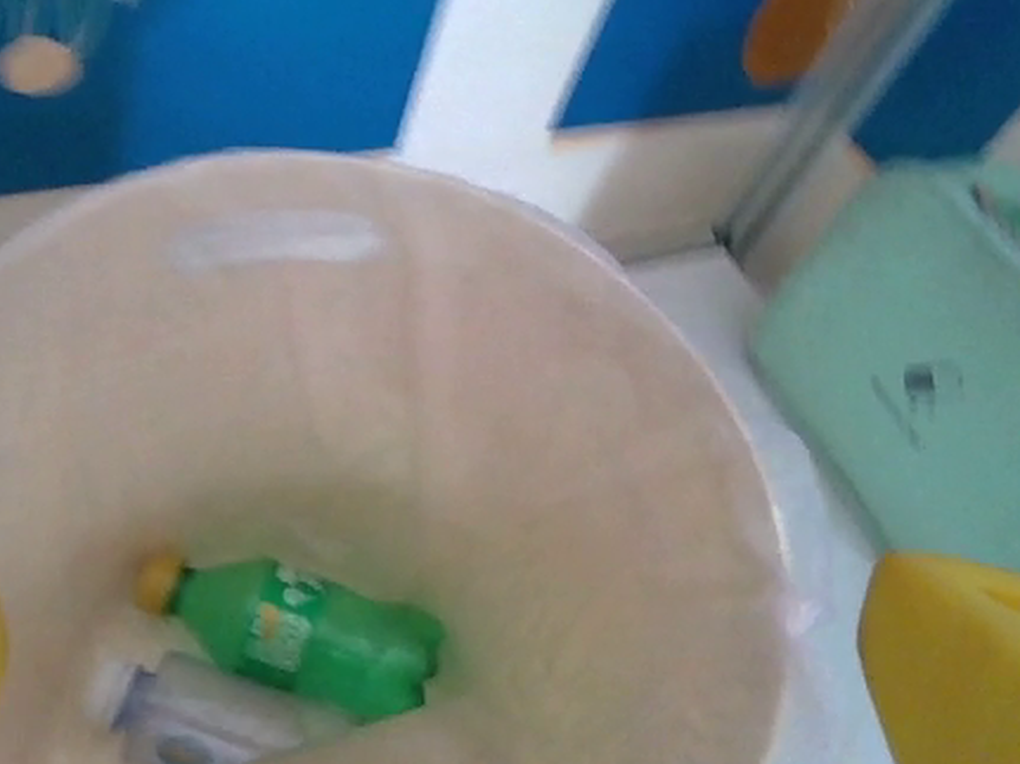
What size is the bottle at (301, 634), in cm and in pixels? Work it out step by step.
Actual size ≈ 15.5 cm
Edges: (137, 580), (427, 676)
Size in pixels = sqrt((427 - 137)^2 + (676 - 580)^2) = 305 px
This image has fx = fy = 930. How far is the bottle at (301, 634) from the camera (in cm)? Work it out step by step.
Depth = focal length * actual size / size in pixels = 930 * 15.5 / 305 = 47.3 cm
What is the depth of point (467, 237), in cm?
36.2
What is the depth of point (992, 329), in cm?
56.5
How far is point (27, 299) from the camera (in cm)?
27.9
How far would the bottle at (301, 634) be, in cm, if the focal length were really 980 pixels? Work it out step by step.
Depth = focal length * actual size / size in pixels = 980 * 15.5 / 305 = 49.8 cm
